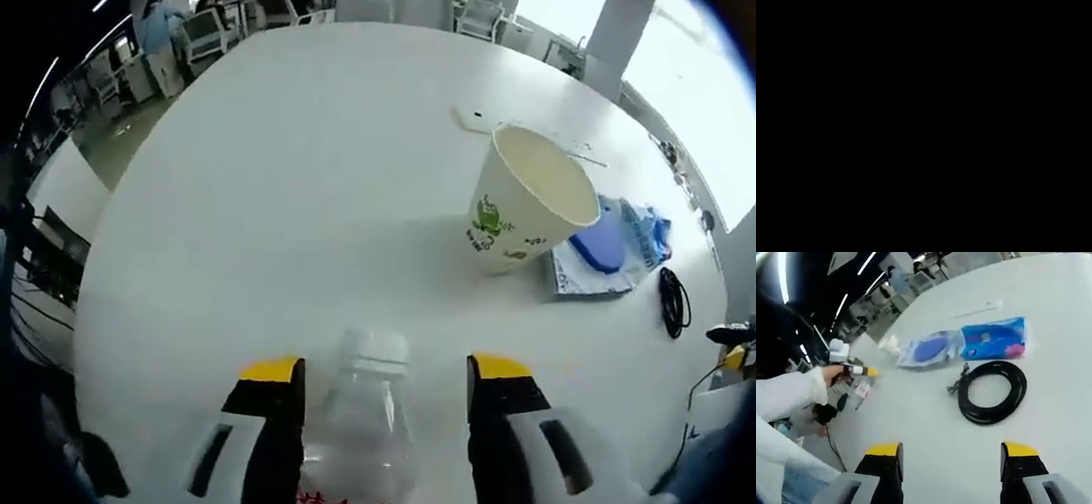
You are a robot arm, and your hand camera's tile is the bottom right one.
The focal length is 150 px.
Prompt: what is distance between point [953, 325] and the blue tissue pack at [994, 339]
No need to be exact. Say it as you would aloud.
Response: Seven inches

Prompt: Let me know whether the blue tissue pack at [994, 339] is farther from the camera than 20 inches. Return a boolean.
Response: False

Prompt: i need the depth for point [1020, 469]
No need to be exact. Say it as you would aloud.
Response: Two inches

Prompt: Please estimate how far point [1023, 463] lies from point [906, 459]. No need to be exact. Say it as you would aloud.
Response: Nine inches

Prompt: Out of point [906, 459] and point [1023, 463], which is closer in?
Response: Point [1023, 463]

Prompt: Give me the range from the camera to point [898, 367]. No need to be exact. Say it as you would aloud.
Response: Eighteen inches

